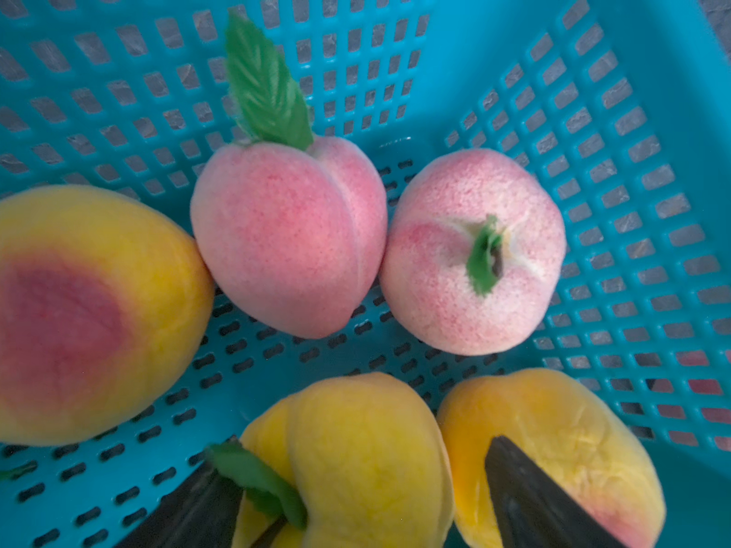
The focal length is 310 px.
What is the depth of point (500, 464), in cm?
8.8
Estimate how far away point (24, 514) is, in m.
0.123
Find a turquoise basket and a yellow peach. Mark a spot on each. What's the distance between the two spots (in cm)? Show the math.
Turquoise basket: pixel (640, 238), depth ~ 11.5 cm
Yellow peach: pixel (346, 465), depth ~ 8.5 cm
Gap in the image plane ~ 12.5 cm
Depth gap = 11.5 - 8.5 = 3.0 cm
Total distance = sqrt(gap in the image plane**2 + depth gap**2) = sqrt(12.5**2 + 3.0**2) = 12.9 cm
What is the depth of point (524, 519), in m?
0.075
